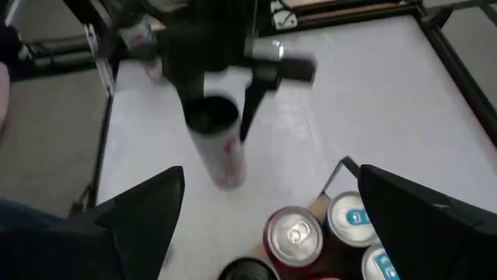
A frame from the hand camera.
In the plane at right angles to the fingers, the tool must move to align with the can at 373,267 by 103 mm to the right and 129 mm down.
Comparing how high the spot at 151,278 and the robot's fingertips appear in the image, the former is lower.
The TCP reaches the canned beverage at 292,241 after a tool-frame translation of 35 mm to the right, 127 mm down and 105 mm forward.
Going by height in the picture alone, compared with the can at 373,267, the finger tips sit higher.
